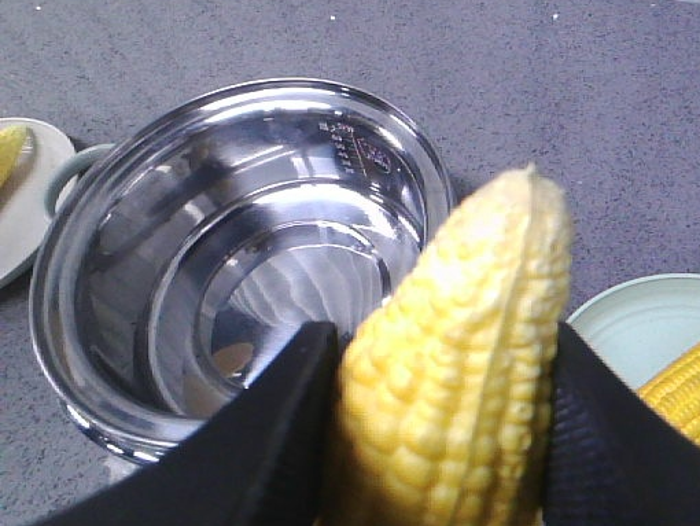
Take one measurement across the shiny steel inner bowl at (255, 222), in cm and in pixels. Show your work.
True size ≈ 24.1 cm
Endpoints: (37, 362), (412, 122)
Size in the image = √((412 - 37)² + (362 - 122)²) = 445 px
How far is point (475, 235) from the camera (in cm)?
10.1
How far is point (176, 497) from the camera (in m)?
0.066
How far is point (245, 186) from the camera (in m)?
0.493
